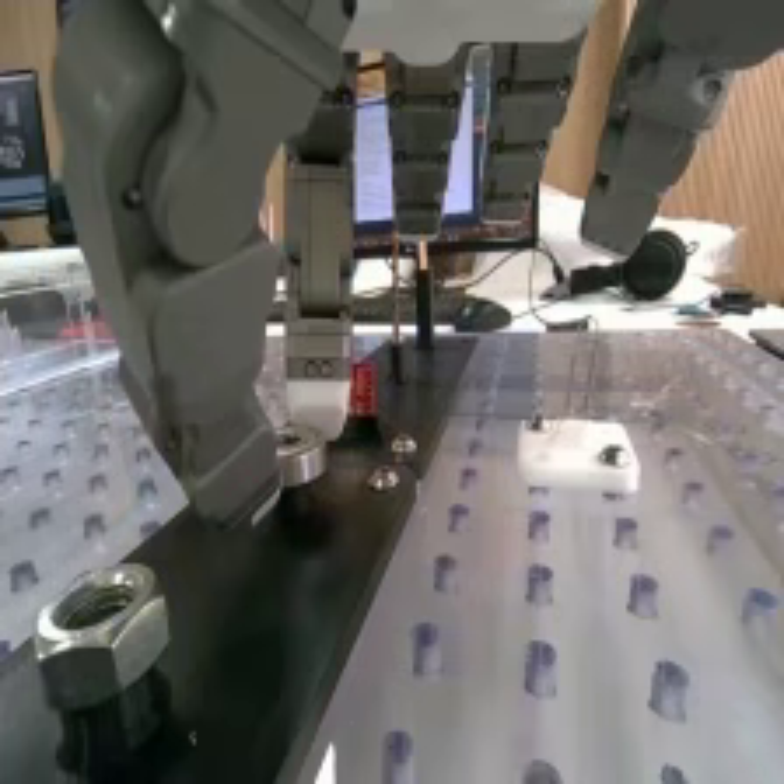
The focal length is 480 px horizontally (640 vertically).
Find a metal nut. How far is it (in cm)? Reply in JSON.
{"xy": [110, 628], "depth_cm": 7.5}
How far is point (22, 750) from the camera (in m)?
0.081
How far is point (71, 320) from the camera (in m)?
0.399
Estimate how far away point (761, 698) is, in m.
0.088
